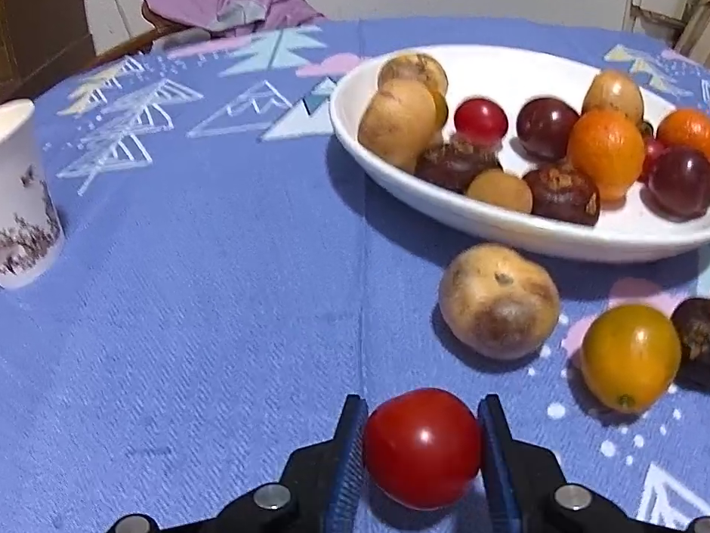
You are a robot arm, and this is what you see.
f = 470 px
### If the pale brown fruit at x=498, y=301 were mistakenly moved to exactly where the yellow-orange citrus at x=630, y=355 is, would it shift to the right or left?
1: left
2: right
2

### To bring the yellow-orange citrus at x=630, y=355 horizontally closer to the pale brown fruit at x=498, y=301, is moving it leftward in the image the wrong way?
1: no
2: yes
1

